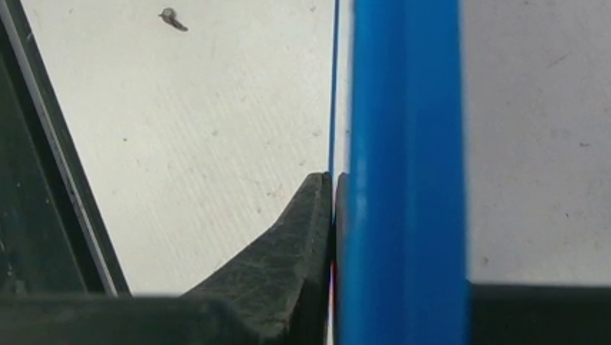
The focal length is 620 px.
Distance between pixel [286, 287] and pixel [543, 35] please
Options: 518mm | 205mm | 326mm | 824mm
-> 205mm
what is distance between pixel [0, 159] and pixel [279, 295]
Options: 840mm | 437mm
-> 437mm
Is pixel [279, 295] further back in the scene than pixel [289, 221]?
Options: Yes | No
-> No
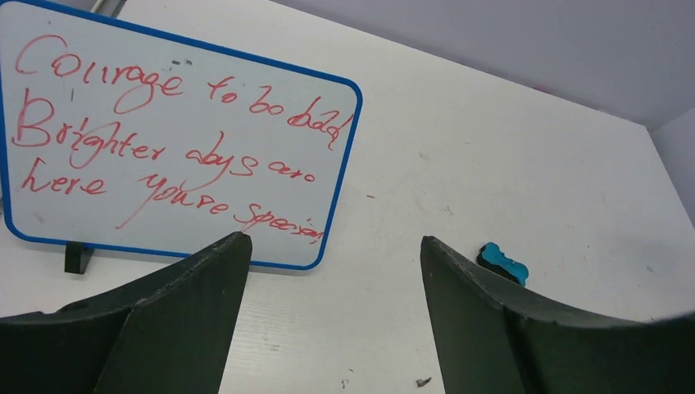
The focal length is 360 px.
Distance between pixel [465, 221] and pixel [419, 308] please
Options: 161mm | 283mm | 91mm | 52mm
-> 161mm
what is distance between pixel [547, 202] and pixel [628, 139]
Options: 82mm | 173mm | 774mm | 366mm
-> 366mm
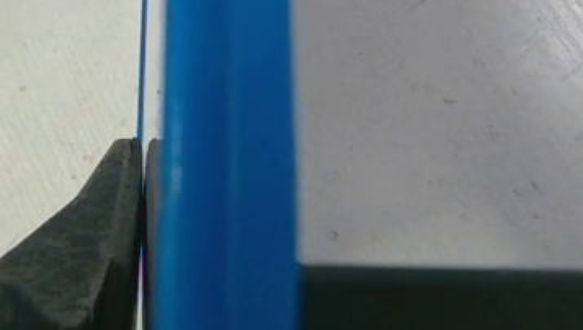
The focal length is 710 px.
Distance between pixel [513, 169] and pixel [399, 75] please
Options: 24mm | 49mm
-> 49mm
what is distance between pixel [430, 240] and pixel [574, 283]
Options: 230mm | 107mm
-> 230mm
